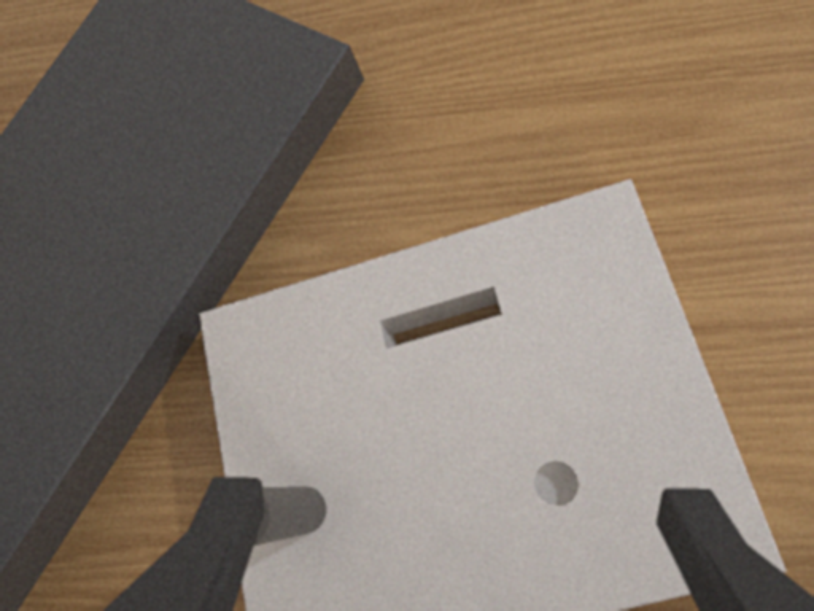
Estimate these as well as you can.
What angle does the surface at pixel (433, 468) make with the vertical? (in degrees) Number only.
90

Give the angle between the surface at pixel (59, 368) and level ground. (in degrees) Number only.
0

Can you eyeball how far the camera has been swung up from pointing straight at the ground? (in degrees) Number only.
19

